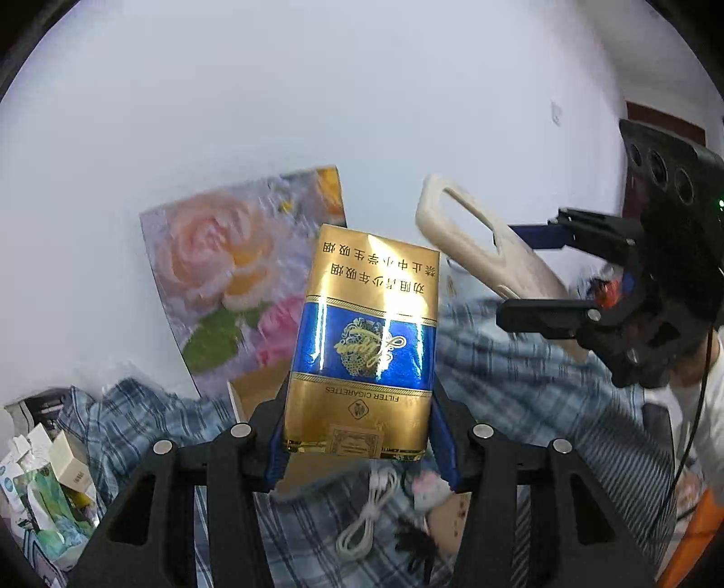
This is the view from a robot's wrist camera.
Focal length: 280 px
> To centre the blue plaid cloth at <519, 384> in a zoomed-in view, which direction should the view window pan, left or right? Format: JSON
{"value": "right"}
> Using clock directions with 12 straight ahead, is the blue plaid cloth at <519, 384> nearer 9 o'clock or 3 o'clock for someone in front of the camera facing it? Format: JSON
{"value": "9 o'clock"}
